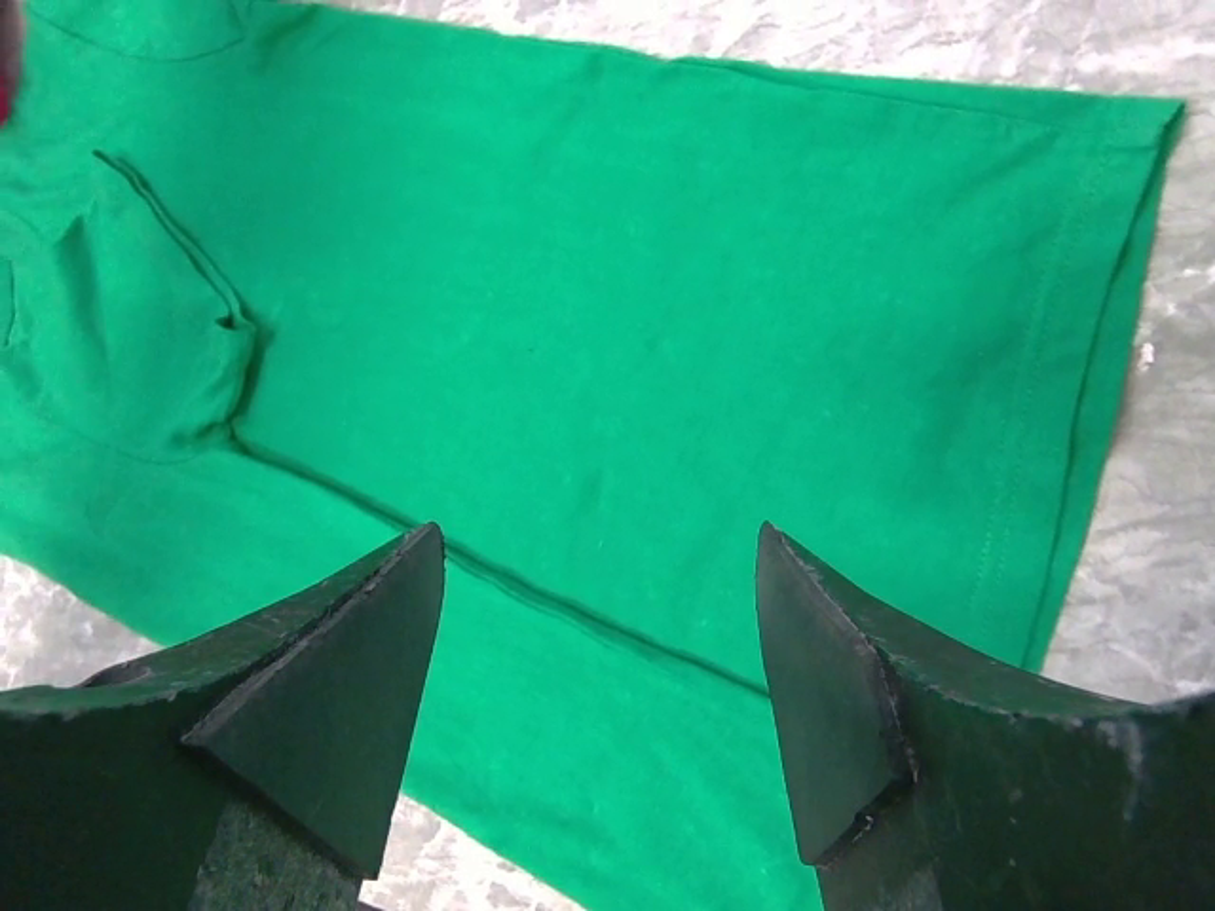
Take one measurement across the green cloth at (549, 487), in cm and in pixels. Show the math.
Actual span ≈ 35.1 cm
Endpoints: (509, 856), (598, 49)
Span in the image = √((598 − 509)² + (856 − 49)²) = 812 px
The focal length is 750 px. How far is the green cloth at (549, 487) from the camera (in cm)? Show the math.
Depth = focal length × actual span ÷ span in the image = 750 × 35.1 ÷ 812 = 32.4 cm
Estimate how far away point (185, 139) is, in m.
0.394
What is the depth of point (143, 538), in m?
0.413
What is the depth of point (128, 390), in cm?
41.1
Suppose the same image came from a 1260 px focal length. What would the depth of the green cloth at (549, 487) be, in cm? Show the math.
Depth = focal length × actual span ÷ span in the image = 1260 × 35.1 ÷ 812 = 54.5 cm
